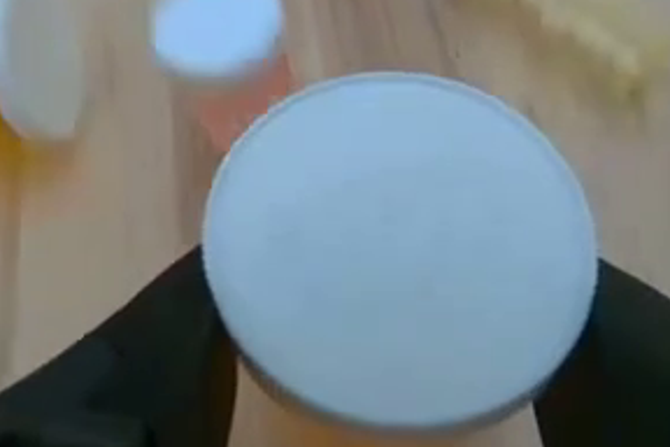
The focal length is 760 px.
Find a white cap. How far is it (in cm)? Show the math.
Location: (398, 240)
Endpoints: (203, 251), (594, 251)
Apparent size = 594 - 203 = 391 px
True size ≈ 4.2 cm
Distance from the camera = focal length · true size / apparent size = 760 · 4.2 / 391 = 8.2 cm
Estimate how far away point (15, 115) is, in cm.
19.3
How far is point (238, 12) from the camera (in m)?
0.153
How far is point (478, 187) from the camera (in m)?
0.083
